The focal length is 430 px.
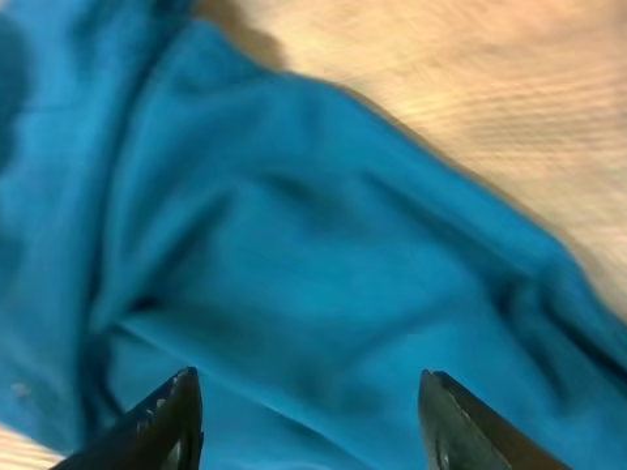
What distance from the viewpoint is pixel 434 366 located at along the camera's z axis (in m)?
0.15

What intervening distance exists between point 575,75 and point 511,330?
0.324 ft

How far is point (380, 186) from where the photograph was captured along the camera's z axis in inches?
7.04

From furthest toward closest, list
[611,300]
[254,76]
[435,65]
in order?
[254,76] > [435,65] > [611,300]

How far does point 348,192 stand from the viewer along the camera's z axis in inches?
7.17

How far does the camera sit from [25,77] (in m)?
0.27

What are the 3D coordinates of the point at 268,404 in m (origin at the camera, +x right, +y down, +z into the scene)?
(-0.018, 0.068, 0.170)

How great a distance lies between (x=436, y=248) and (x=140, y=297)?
13.4 centimetres

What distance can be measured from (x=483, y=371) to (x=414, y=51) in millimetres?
133

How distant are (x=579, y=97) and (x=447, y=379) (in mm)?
130

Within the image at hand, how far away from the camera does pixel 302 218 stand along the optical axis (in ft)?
0.60

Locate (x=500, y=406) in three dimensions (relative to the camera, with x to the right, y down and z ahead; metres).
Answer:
(0.062, 0.057, 0.138)

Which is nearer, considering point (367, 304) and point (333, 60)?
point (367, 304)

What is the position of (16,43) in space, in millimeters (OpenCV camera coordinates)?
(-192, -124, 273)

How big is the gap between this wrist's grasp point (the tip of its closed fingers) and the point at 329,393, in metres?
0.08

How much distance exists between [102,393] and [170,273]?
7.7cm

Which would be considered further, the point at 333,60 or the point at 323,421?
the point at 333,60

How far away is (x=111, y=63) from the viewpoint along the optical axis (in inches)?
7.86

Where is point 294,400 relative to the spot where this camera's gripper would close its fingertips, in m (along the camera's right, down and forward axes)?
(-0.009, 0.030, 0.071)

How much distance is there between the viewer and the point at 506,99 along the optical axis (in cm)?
16.6

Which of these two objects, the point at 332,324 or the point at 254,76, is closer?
the point at 332,324

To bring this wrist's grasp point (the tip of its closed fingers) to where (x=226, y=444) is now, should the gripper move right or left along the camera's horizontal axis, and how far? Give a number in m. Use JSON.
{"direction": "left", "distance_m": 0.040}

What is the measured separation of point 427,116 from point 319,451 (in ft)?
0.48

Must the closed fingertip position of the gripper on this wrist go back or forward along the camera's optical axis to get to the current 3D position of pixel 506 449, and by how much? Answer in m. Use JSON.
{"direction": "back", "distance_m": 0.035}

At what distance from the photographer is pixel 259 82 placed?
18.9 cm

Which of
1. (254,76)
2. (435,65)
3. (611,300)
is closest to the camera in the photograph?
(611,300)

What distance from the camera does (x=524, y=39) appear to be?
6.44 inches
